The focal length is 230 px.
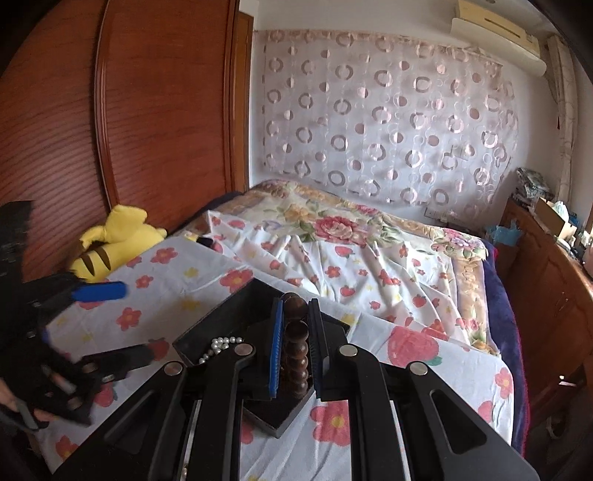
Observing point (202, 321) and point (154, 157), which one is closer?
point (202, 321)

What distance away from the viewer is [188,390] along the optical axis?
6.2 cm

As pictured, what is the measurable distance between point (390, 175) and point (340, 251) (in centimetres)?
121.6

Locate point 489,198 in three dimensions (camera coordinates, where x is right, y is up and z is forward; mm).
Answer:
(1615, 427, 1358)

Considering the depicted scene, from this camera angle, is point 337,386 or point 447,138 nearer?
point 337,386

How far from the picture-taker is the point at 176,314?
27.9 centimetres

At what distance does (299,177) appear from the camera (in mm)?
2086

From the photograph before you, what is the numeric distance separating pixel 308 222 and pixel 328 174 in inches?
42.94

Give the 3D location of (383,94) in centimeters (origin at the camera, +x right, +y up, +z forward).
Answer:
(68.9, 121.6, 139.1)

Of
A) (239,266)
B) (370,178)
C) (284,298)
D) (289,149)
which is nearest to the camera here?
(284,298)

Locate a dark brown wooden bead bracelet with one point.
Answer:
[295, 344]

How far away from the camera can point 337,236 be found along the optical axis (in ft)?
3.226

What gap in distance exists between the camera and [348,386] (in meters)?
0.065

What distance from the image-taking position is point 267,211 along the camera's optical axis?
108.2cm

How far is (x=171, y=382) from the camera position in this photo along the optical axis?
0.188ft

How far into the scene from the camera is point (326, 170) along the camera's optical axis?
1948 millimetres

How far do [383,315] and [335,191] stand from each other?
5.161 ft

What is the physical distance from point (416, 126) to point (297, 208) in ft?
4.059
